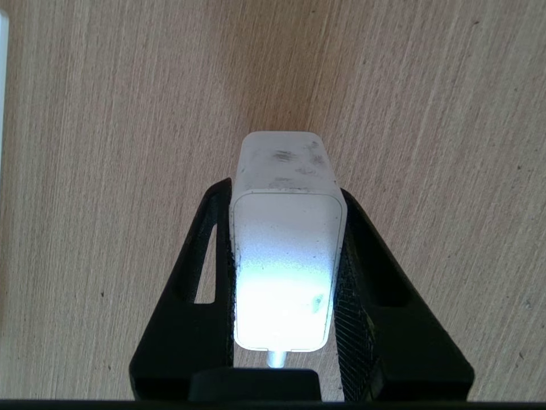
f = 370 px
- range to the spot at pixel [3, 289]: 0.159 m.
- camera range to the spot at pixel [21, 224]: 0.154 m.
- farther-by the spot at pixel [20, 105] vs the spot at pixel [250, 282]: 0.044 m.
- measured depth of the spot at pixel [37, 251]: 0.155 m.
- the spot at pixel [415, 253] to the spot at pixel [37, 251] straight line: 0.157 m.
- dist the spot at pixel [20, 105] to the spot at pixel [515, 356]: 0.219 m.
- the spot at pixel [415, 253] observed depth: 0.142 m.
